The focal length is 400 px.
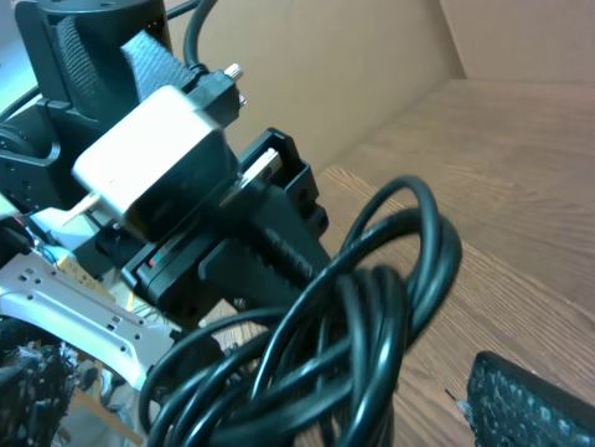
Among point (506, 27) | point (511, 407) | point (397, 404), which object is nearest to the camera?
point (511, 407)

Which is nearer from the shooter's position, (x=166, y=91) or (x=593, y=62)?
(x=166, y=91)

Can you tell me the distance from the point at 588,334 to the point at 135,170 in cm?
44.6

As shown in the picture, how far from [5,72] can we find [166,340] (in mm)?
3162

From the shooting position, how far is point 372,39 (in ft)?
3.181

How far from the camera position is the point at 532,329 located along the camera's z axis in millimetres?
431

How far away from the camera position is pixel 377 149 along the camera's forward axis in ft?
3.134

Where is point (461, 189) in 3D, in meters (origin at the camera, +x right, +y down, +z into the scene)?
(0.268, -0.056, 0.674)

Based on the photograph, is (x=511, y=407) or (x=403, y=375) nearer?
(x=511, y=407)

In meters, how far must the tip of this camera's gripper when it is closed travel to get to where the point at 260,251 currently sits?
0.086

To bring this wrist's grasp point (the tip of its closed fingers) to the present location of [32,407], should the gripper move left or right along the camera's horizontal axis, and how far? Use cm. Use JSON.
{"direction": "left", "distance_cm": 4.6}

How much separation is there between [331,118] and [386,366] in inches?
38.29

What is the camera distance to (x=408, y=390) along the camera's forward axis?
449 millimetres

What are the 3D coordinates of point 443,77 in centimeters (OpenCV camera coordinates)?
(37.6, -37.8, 106.0)

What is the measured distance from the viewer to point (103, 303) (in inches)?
16.61

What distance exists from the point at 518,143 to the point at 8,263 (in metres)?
0.748

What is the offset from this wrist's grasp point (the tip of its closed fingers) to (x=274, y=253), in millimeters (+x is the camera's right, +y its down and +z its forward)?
(-5, -21, 78)

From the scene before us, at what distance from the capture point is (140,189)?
0.389 ft

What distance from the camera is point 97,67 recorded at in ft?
0.583

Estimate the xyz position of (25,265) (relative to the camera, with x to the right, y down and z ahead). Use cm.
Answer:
(-28.4, 4.3, 40.2)

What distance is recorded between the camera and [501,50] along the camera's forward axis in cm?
84.6

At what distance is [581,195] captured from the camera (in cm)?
53.3

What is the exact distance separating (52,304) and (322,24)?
0.816 m

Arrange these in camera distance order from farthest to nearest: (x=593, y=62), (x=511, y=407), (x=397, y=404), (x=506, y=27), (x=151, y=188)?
1. (x=506, y=27)
2. (x=593, y=62)
3. (x=397, y=404)
4. (x=151, y=188)
5. (x=511, y=407)

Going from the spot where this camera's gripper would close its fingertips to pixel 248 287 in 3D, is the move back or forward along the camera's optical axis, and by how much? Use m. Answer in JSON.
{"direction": "forward", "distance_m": 0.069}

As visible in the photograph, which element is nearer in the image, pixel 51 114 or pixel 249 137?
pixel 51 114

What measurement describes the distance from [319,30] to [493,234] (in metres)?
0.625
